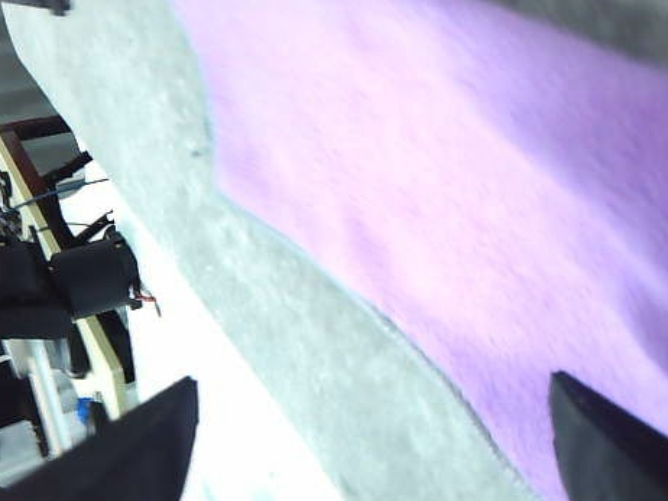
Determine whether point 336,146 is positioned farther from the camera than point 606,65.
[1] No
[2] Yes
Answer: 2
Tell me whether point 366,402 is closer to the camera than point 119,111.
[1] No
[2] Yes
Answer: 2
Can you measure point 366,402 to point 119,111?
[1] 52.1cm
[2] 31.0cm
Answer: 2
